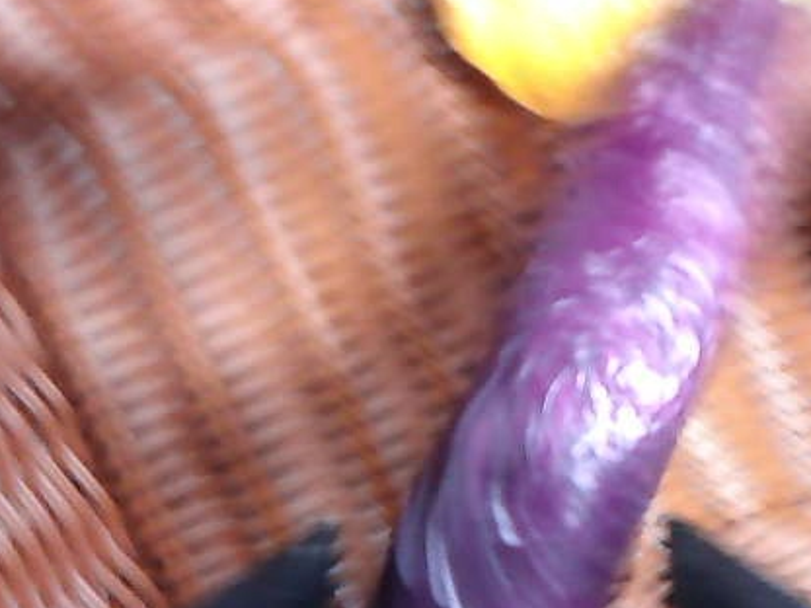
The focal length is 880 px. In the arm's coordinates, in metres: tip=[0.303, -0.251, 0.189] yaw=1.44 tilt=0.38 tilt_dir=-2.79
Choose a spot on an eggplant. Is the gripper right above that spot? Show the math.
Eggplant: pixel (574, 427)
Where the gripper would land: (499, 547)
Offset right in the picture ≈ 0.014 m
Offset up in the picture ≈ 0.020 m
Picture right, in the arm's axes = (cos(yaw), sin(yaw)) = (cos(1.44), sin(1.44)) = (0.130, 0.991)
Picture up, in the arm's axes = (-sin(yaw), cos(yaw)) = (-0.991, 0.130)
Move = offset right · picture right + offset up · picture up = 0.014 · (0.130, 0.991) + 0.020 · (-0.991, 0.130) = (-0.018, 0.016) m
Goal = tip + move = (0.303, -0.251) + (-0.018, 0.016) = (0.285, -0.235) m
Length of the move = √((-0.018)² + 0.016²) = 0.024 m
Lined up (within 0.02 m)? 0.024 ≥ 0.02, so no
